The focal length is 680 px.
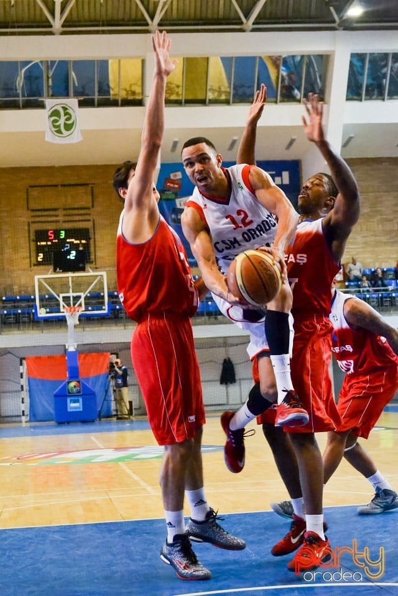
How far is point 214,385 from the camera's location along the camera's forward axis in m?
25.5

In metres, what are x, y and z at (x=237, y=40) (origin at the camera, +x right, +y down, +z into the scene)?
(1.30, -8.65, 22.92)

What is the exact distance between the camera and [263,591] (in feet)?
11.2

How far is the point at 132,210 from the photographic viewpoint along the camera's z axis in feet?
13.8

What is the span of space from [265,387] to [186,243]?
893 inches

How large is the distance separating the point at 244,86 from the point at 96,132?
217 inches

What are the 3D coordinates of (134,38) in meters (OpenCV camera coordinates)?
(-2.13, -8.54, 22.45)

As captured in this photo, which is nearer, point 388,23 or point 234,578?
point 234,578

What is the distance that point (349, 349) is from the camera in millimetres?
5914

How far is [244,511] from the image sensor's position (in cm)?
577

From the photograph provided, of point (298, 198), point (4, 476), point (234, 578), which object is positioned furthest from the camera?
point (4, 476)

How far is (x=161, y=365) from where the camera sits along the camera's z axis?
4211 mm

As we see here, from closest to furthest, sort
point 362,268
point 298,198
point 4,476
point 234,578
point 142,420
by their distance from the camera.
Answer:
1. point 234,578
2. point 298,198
3. point 4,476
4. point 142,420
5. point 362,268

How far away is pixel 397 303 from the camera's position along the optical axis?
79.0 feet

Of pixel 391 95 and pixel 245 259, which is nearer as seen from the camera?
pixel 245 259

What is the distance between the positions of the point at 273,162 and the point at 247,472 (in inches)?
772

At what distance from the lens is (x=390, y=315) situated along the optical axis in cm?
2388

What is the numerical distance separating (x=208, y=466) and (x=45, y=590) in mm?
5855

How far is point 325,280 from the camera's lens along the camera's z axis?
4.58 meters

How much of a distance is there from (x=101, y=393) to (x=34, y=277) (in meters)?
5.18

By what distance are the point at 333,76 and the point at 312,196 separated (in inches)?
784

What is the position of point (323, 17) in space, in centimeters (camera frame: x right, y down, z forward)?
(427, -968, 2355)

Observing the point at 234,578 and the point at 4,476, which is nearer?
the point at 234,578
